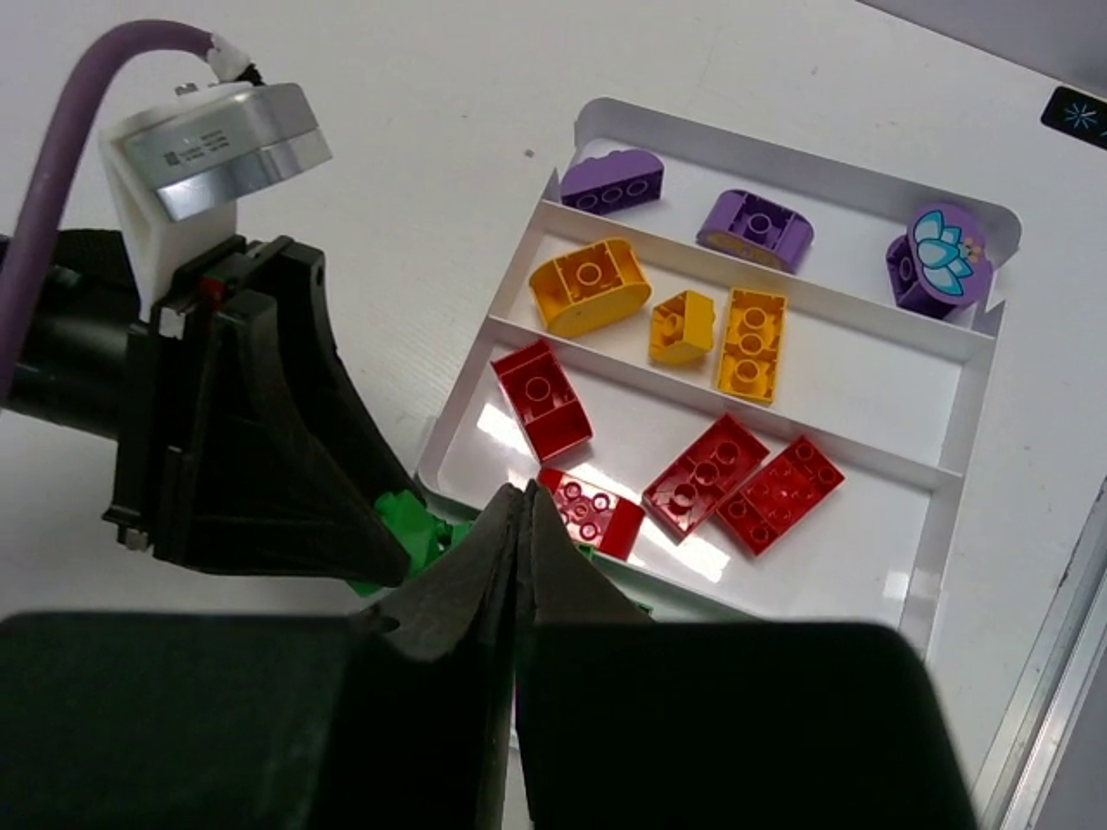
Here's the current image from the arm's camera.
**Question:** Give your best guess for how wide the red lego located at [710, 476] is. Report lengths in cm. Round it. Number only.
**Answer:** 3

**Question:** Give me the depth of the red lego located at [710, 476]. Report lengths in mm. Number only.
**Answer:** 360

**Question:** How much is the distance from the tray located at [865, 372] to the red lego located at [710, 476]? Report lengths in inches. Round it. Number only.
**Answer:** 5

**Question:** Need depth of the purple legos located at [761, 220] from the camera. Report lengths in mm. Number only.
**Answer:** 401

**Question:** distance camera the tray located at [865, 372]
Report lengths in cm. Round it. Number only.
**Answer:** 39

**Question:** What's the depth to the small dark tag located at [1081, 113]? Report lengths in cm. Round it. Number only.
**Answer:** 43

